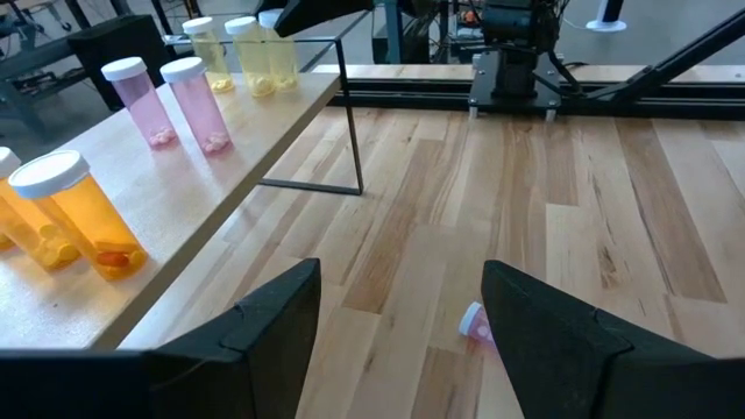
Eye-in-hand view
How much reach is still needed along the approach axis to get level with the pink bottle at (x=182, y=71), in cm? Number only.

15.2

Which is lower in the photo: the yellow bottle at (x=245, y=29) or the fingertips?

The fingertips

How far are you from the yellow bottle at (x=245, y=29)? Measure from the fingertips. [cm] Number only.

28.3

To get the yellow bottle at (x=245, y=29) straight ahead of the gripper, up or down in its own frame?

up

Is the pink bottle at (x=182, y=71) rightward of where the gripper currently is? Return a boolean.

False

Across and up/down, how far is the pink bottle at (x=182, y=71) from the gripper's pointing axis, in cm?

13.1 to the left and 5.8 up

